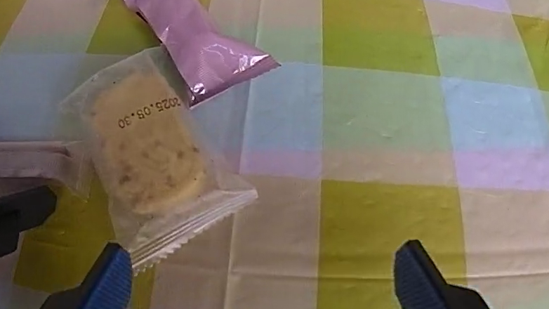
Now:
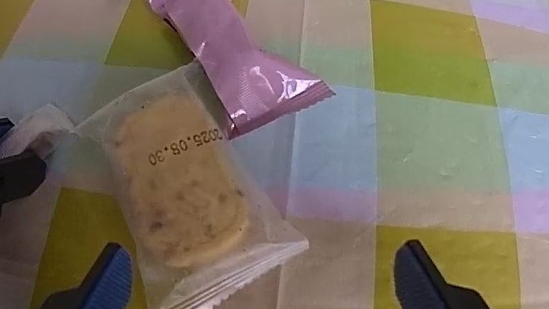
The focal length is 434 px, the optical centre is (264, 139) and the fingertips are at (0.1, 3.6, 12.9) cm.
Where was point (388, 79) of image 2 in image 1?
[336, 55]
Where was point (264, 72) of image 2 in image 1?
[219, 50]
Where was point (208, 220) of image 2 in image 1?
[168, 172]
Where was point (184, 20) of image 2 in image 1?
[152, 11]
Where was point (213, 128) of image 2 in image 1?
[173, 97]
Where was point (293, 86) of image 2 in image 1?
[244, 61]
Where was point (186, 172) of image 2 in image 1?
[149, 133]
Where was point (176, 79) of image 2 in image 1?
[142, 58]
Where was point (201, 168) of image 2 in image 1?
[163, 130]
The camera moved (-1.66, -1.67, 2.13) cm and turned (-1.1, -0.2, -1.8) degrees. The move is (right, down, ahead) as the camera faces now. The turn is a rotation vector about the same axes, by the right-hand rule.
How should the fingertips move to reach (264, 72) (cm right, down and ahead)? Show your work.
In image 1: (219, 50)
Lens distortion: small
With the camera's turn undone = (219, 50) rotated by (1.1, 0.2, 1.8) degrees = (223, 40)
Disparity in x = 223 - 264 = -41 px
Pixels from centre = 223 - 264 = -41 px
Depth = (focal length · move right - pixels from centre · move ahead) / disparity = (434 · (-1.66) - (-41) · 2.13) / (-41) = (-720.44 - (-87.33)) / (-41) = -633.11 / (-41) = 15.4 cm
Right of the camera = (x - centre x) · depth / focal length = (264 - 264) · 15.4 / 434 = 0.0 cm
Down from the camera = (y - centre y) · depth / focal length = (72 - 139) · 15.4 / 434 = -2.4 cm
Offset = (right, down, depth) - fingertips = (0.0, -2.4, 15.4) - (0.1, 3.6, 12.9) = (-0.1, -6.0, 2.5) cm
Between the fingers? no
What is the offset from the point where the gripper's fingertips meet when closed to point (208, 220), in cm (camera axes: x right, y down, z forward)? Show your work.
In image 1: (168, 172)
Lens distortion: small
With the camera's turn undone = (168, 172) rotated by (1.1, 0.2, 1.8) degrees = (169, 161)
Disparity in y = 161 - 220 = -59 px
Pixels from centre = 161 - 139 = 22 px
Depth = (focal length · move down - pixels from centre · move ahead) / disparity = (434 · (-1.67) - 22 · 2.13) / (-59) = (-724.78 - 46.86) / (-59) = -771.64 / (-59) = 13.1 cm
Right of the camera = (x - centre x) · depth / focal length = (208 - 264) · 13.1 / 434 = -1.7 cm
Down from the camera = (y - centre y) · depth / focal length = (220 - 139) · 13.1 / 434 = 2.4 cm
Offset = (right, down, depth) - fingertips = (-1.7, 2.4, 13.1) - (0.1, 3.6, 12.9) = (-1.8, -1.2, 0.2) cm
Between the fingers? maybe
